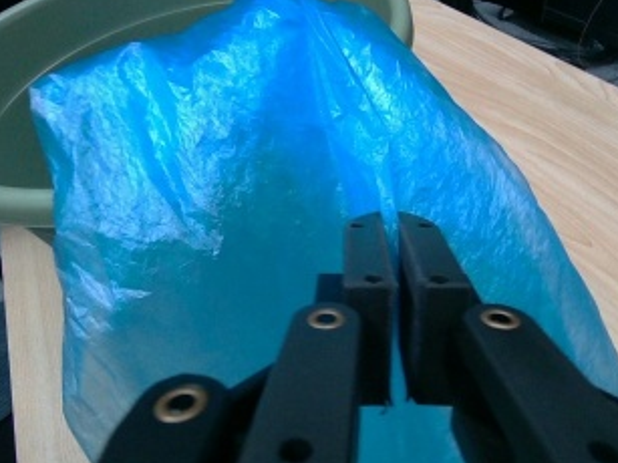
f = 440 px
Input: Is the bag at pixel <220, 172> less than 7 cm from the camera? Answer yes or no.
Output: No
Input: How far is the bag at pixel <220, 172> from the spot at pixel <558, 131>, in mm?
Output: About 390 mm
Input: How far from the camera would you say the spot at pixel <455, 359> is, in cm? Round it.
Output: About 7 cm
